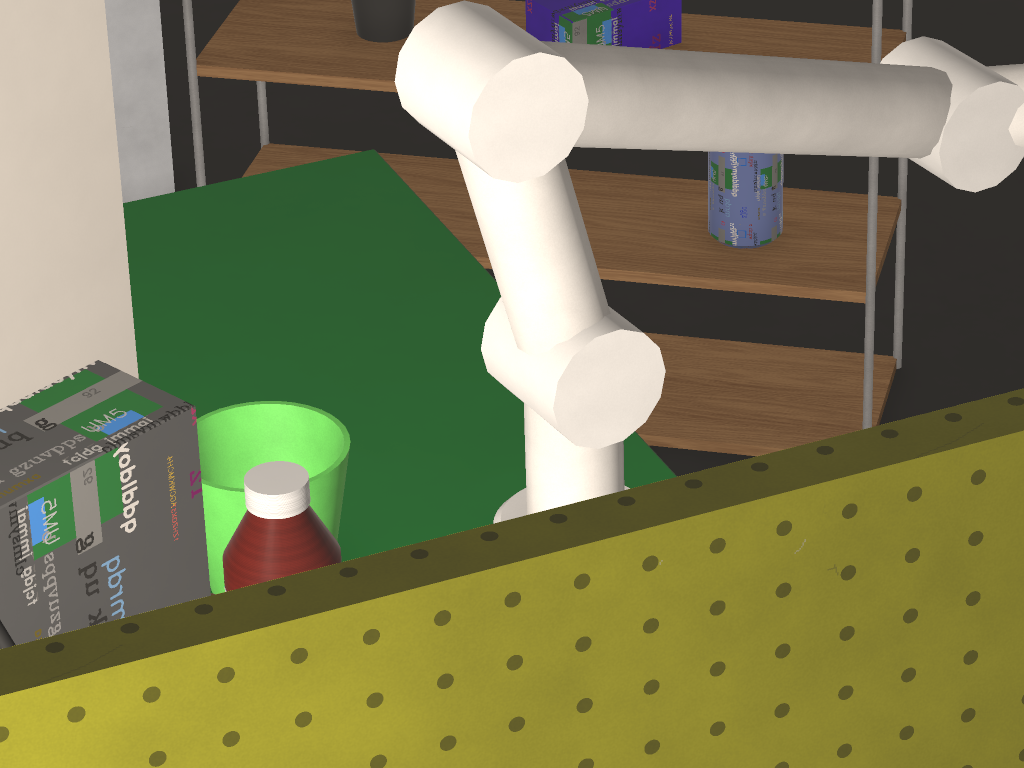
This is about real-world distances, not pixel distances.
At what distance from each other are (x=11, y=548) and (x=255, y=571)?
0.15 meters

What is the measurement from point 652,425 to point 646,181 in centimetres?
25.4

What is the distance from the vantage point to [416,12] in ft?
11.98

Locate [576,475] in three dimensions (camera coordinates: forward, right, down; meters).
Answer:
(1.803, 0.032, 0.045)

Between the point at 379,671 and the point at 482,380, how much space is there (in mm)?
1081

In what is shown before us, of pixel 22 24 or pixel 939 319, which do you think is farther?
pixel 939 319

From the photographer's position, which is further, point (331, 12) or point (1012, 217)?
point (1012, 217)

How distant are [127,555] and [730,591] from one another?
67.0 centimetres

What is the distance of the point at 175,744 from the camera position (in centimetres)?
94.1

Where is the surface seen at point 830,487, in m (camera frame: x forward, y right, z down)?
(0.990, 0.086, 0.028)

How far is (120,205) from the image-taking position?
5.733 feet

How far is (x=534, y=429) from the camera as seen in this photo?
1.80m

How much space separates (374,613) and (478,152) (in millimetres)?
741

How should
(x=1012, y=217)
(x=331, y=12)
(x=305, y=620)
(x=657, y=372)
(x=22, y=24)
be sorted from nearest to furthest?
1. (x=305, y=620)
2. (x=22, y=24)
3. (x=657, y=372)
4. (x=331, y=12)
5. (x=1012, y=217)

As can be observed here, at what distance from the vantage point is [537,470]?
181.2cm

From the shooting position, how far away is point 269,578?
1.68m

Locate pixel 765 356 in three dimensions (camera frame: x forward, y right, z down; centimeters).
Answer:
(377.6, 26.1, -2.8)

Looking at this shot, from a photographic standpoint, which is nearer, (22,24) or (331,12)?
(22,24)

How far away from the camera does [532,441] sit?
1806mm

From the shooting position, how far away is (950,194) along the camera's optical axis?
4.11 meters

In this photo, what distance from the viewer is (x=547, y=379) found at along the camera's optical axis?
176.1 cm

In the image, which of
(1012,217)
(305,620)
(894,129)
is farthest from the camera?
(1012,217)

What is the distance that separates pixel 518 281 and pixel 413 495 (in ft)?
0.74
